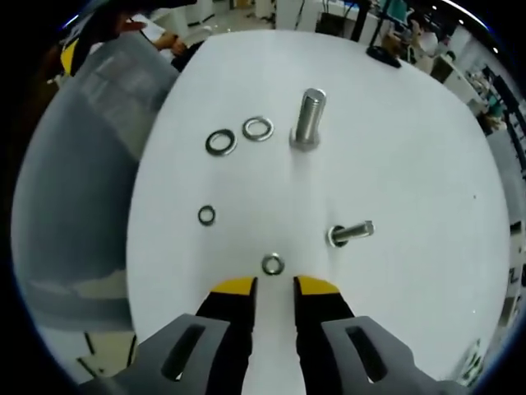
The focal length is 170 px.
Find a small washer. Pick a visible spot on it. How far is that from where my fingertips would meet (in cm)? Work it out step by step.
Where the fingertips would meet: at (274, 280), depth ~ 12.5 cm
Small washer: at (256, 119), depth ~ 18.6 cm
Forward = object depth - fingertip depth = 18.6 - 12.5 = 6.1 cm
Right of the fingertips ~ -1.8 cm
Down from the fingertips ~ -15.5 cm
Straight-line distance = sqrt(forward**2 + right**2 + down**2) = sqrt(6.1**2 + (-1.8)**2 + (-15.5)**2) = 16.8 cm
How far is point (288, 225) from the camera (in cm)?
15.1
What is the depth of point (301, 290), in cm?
8.4
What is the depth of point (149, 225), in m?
0.150
